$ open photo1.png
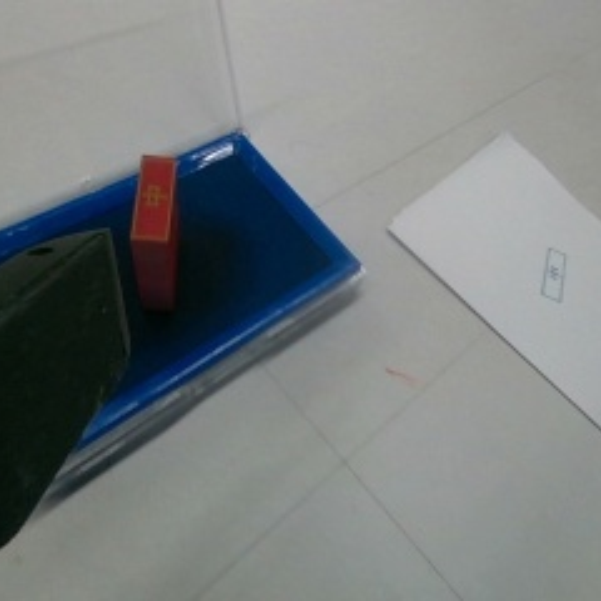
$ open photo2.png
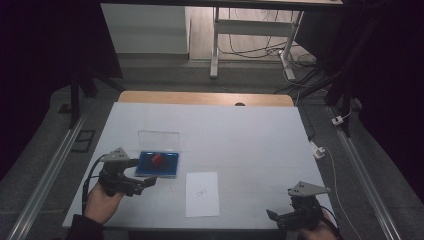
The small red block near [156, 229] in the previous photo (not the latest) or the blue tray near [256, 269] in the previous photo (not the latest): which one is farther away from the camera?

The blue tray

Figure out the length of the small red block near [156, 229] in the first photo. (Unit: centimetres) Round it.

5 cm

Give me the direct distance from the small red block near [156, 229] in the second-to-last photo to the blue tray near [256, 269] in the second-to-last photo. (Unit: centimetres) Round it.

5 cm

